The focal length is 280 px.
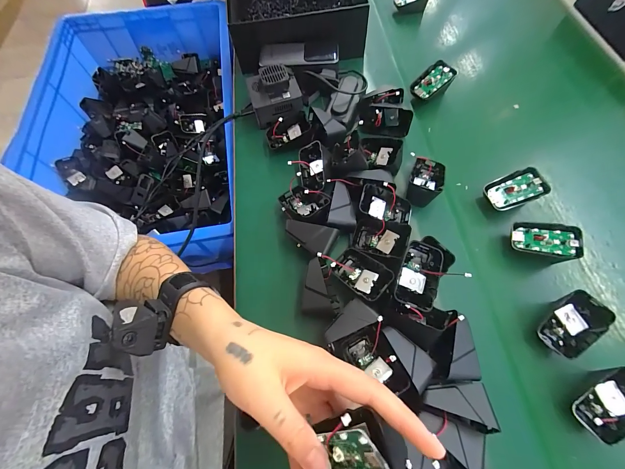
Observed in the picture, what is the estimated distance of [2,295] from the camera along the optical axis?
6.58 inches

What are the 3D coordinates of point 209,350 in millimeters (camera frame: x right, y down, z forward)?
(-75, 84, 205)

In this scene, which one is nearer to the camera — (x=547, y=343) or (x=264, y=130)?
(x=547, y=343)

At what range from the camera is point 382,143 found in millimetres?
404

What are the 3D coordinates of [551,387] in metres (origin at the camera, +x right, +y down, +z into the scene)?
(0.262, 0.168, 0.308)

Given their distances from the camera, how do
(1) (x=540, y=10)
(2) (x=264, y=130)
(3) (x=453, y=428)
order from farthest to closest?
1. (1) (x=540, y=10)
2. (2) (x=264, y=130)
3. (3) (x=453, y=428)

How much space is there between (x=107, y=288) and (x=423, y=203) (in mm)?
389

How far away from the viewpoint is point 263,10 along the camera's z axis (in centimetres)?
55.6

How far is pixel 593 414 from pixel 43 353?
1.561 ft

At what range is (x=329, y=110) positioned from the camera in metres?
0.439

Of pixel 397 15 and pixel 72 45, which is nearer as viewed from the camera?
pixel 397 15

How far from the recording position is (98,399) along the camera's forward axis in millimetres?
212

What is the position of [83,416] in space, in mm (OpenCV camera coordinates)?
(-161, 128, 198)

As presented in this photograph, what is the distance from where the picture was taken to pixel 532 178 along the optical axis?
0.377 meters

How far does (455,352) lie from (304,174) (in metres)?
0.285

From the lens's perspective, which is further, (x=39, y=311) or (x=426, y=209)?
(x=426, y=209)

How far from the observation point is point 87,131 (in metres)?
0.618

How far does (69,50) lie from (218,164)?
0.489 meters

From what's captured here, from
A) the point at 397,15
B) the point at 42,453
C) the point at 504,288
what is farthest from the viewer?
the point at 397,15

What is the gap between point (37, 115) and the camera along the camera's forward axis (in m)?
0.602

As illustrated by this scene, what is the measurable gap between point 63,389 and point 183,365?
0.541ft

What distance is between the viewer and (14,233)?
0.625 feet
